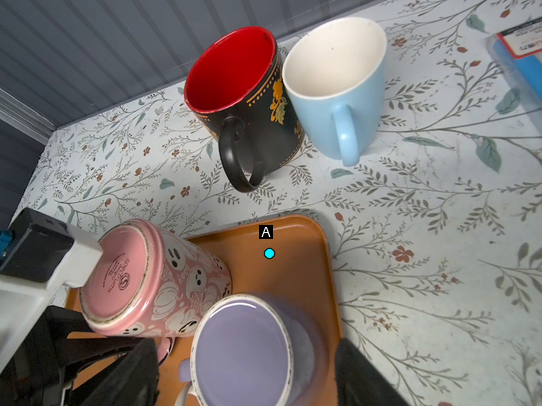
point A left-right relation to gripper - Right
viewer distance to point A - 27 centimetres
